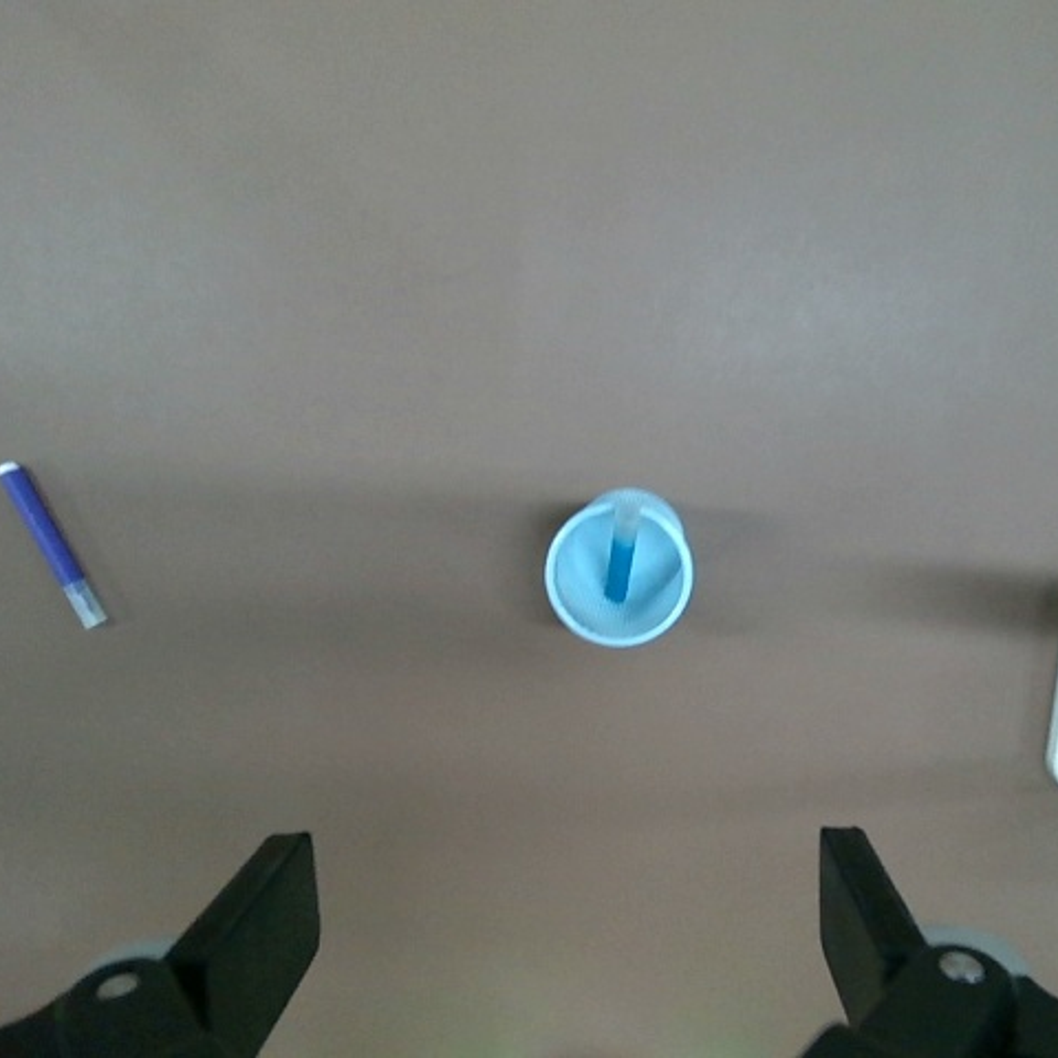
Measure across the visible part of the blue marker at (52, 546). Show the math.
Actual span ≈ 13.1 cm
Endpoints: (7, 464), (96, 624)
Span in the image = sqrt((96 - 7)^2 + (624 - 464)^2) = 183 px
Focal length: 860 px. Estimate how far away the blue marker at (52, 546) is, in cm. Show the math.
Depth = focal length * actual span / span in the image = 860 * 13.1 / 183 = 61.6 cm
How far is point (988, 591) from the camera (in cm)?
60.4
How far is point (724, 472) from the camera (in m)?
0.598
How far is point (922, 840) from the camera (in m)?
0.639
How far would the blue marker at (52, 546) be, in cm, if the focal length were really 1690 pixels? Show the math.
Depth = focal length * actual span / span in the image = 1690 * 13.1 / 183 = 121.0 cm
